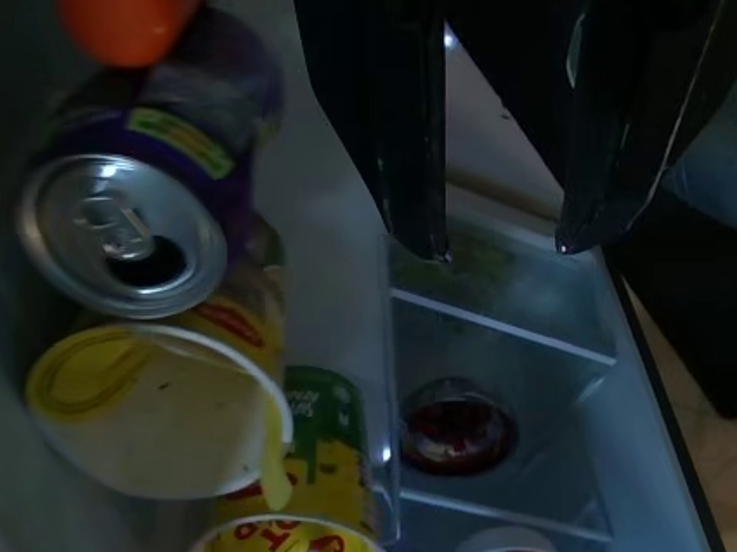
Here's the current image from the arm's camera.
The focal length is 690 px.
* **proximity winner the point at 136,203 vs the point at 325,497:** the point at 136,203
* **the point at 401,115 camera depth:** 7.8 cm
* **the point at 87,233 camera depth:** 18.8 cm
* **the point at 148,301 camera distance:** 20.0 cm
